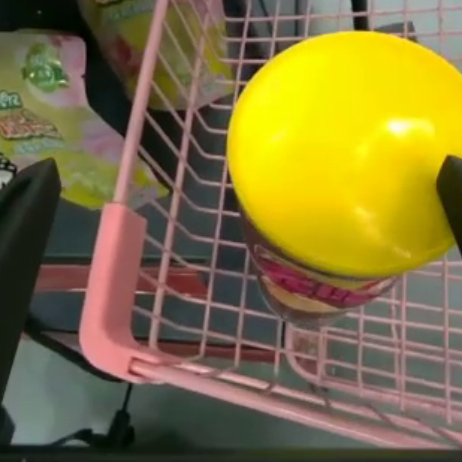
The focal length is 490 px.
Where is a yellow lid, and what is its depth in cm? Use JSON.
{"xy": [356, 109], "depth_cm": 11.8}
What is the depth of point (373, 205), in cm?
11.5
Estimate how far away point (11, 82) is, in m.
0.36
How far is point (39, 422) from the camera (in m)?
0.99
